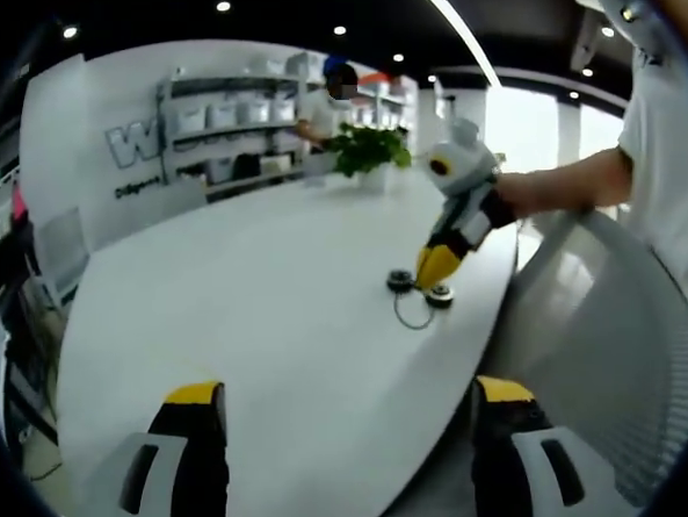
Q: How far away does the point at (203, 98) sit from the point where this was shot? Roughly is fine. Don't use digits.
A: one hundred ninety-three centimetres
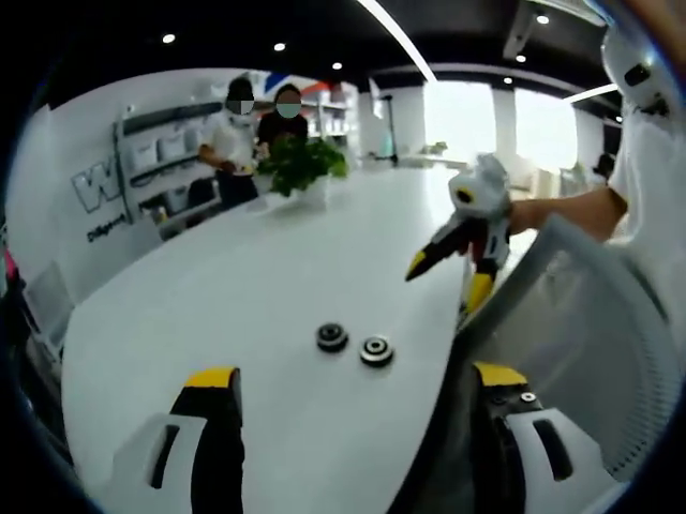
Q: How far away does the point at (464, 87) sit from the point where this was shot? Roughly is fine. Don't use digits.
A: three hundred forty-four centimetres
